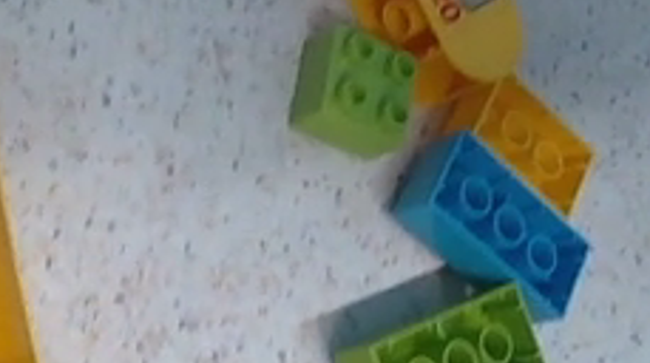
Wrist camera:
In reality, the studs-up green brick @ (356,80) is 3.7 cm wide.
